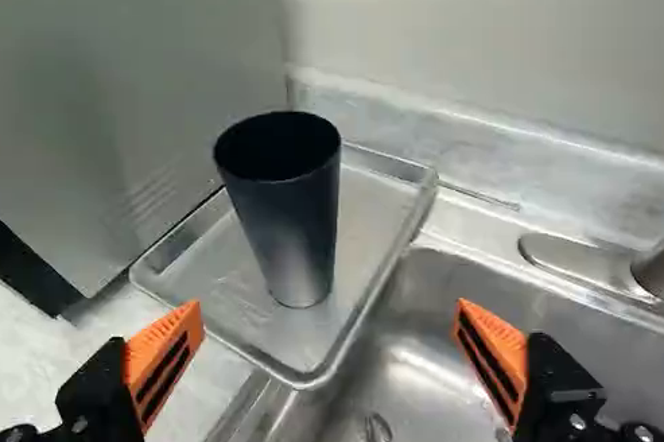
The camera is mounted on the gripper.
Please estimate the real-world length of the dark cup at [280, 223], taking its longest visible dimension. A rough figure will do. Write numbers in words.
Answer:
six inches
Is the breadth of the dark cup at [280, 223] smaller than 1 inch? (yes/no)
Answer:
no
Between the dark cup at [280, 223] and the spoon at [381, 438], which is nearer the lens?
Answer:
the dark cup
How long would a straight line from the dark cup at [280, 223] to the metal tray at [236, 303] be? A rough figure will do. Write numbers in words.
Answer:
six inches
